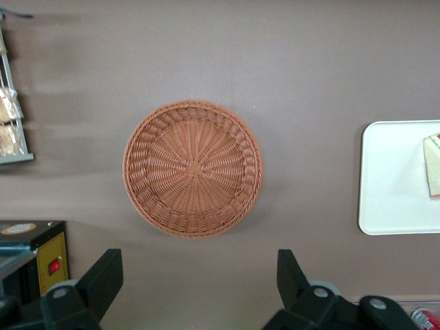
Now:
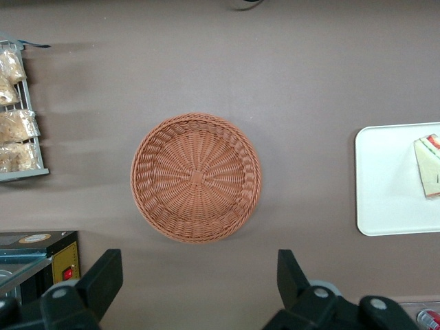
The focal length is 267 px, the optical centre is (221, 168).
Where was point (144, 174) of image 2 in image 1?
[137, 164]
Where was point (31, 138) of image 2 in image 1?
[14, 120]
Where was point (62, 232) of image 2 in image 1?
[49, 222]
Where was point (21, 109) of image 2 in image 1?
[1, 87]
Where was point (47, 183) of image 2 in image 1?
[31, 170]
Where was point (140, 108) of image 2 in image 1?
[134, 91]
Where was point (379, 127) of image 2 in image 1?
[388, 122]
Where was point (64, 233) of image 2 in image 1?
[51, 223]
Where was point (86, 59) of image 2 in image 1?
[75, 34]
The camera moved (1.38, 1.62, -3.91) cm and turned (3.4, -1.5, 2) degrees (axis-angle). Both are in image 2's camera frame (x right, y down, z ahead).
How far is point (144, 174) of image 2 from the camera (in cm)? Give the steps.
In image 1: (137, 164)
Lens distortion: small
Without the rotation = (137, 164) rotated by (-3.4, 1.5, -2) degrees = (145, 183)
Shift in y = 183 - 174 = 9 px, too small to triangulate
Depth ≈ 62.0 cm
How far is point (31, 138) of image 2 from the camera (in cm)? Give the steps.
In image 1: (14, 120)
Lens distortion: small
Without the rotation = (14, 120) rotated by (-3.4, 1.5, -2) degrees = (25, 144)
Shift in x = 25 - 31 = -6 px, too small to triangulate
Depth ≈ 61.9 cm
